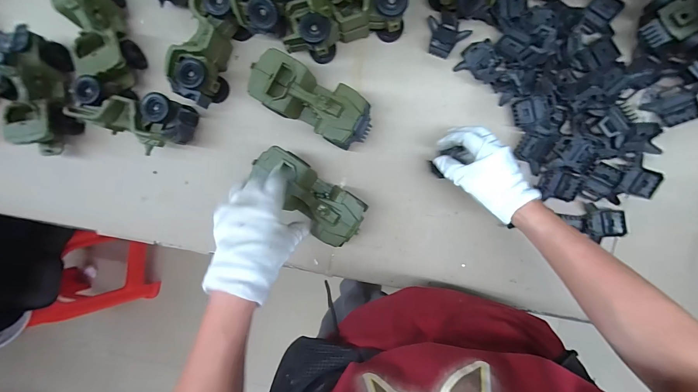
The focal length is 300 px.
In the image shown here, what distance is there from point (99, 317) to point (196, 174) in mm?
1390

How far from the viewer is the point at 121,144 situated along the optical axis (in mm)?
513

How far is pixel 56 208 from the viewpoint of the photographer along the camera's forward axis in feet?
1.79

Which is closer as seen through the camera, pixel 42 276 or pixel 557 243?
pixel 557 243

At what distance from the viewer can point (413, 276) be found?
491 millimetres

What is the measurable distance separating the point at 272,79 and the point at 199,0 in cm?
15.8

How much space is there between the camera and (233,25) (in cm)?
47.1

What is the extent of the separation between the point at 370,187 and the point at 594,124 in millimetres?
347

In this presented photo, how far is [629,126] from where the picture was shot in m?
0.43

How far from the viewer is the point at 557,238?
328 mm

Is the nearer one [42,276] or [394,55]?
[394,55]

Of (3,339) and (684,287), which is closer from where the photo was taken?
(684,287)

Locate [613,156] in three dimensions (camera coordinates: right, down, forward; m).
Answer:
(0.387, -0.058, 0.441)

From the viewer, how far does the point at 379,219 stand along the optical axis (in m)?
0.50

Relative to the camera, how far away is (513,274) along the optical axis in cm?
48.1

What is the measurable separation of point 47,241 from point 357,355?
98.6 cm

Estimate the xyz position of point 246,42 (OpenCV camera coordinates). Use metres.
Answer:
(-0.172, -0.258, 0.508)

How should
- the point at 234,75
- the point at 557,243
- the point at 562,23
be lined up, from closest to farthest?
the point at 557,243
the point at 562,23
the point at 234,75

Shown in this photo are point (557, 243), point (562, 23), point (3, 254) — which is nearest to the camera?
point (557, 243)

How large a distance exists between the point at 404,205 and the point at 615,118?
32.4cm

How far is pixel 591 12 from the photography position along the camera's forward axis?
0.46m

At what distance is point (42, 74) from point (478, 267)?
79.3cm

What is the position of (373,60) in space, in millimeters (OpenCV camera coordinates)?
(40, -221, 491)
